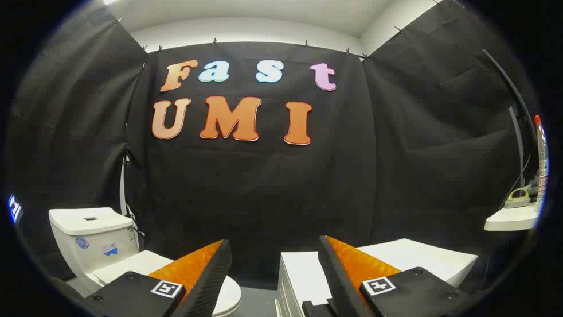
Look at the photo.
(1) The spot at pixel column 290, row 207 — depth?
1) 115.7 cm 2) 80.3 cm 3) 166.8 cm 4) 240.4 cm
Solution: 1
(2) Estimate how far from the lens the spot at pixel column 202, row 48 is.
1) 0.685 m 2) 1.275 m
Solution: 2
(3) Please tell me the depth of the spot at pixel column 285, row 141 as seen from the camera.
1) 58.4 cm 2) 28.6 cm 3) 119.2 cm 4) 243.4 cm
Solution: 3
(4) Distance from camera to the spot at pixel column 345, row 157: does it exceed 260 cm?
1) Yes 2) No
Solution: 2
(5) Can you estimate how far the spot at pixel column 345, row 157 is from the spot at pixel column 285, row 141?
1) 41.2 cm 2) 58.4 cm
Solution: 1
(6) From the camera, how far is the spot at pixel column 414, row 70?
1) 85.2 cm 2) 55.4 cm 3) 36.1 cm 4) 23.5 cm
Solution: 1
